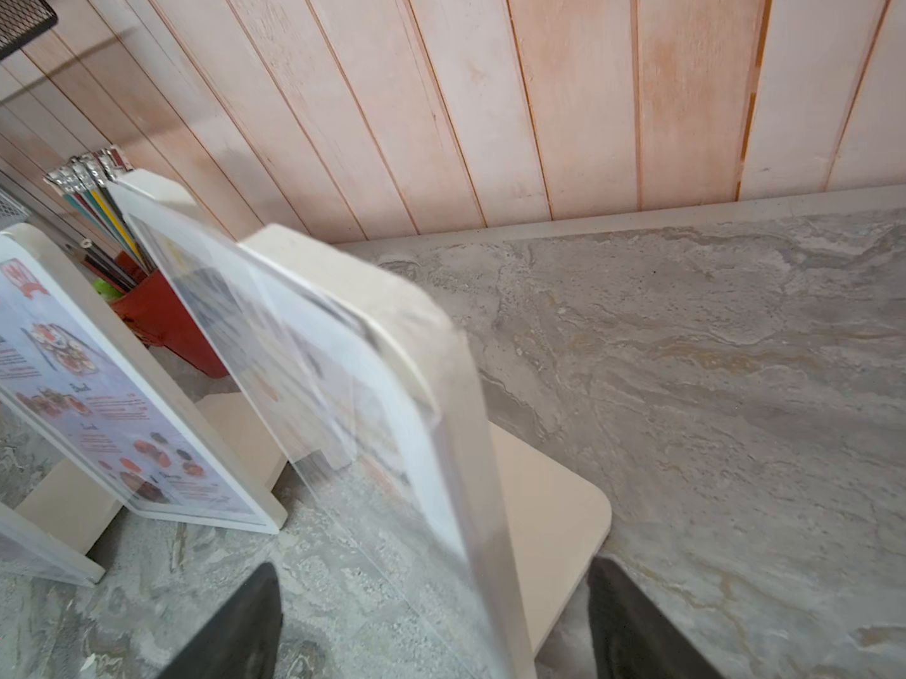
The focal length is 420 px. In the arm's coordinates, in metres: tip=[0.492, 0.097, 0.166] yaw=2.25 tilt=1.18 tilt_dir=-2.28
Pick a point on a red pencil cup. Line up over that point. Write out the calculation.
Red pencil cup: pixel (152, 311)
Where the gripper would land: (564, 653)
Offset right in the picture ≈ -0.282 m
Offset up in the picture ≈ 0.220 m
Picture right, in the arm's axes = (cos(yaw), sin(yaw)) = (cos(2.25), sin(2.25)) = (-0.628, 0.778)
Picture up, in the arm's axes = (-sin(yaw), cos(yaw)) = (-0.778, -0.628)
Move = offset right * picture right + offset up * picture up = -0.282 * (-0.628, 0.778) + 0.220 * (-0.778, -0.628) = (0.006, -0.358) m
New position = tip + move = (0.492, 0.097) + (0.006, -0.358) = (0.498, -0.261) m
Distance to move = sqrt(0.006^2 + (-0.358)^2) = 0.358 m
Lined up to begin with (within 0.02 m)? 0.358 >= 0.02, so no
